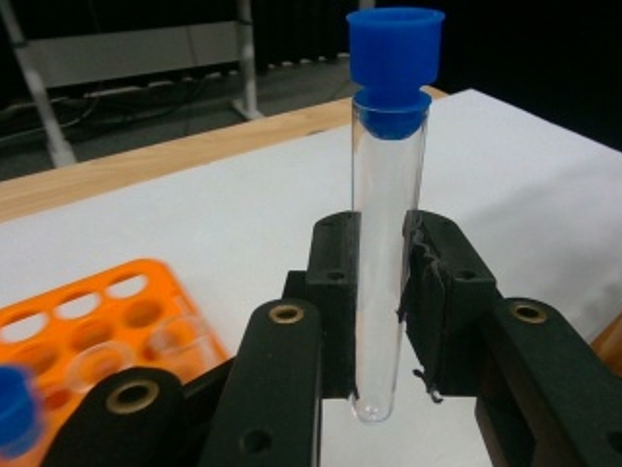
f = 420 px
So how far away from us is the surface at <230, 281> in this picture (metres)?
Depth: 0.285 metres.

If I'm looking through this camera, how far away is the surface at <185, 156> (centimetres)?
That's 44.7 centimetres.

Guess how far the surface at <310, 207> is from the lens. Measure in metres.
The surface at <310, 207> sits about 0.354 metres away.

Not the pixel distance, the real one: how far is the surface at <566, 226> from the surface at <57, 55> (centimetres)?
Around 161.0 centimetres.

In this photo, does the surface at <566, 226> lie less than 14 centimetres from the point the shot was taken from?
No.

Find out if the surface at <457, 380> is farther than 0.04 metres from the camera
Yes.

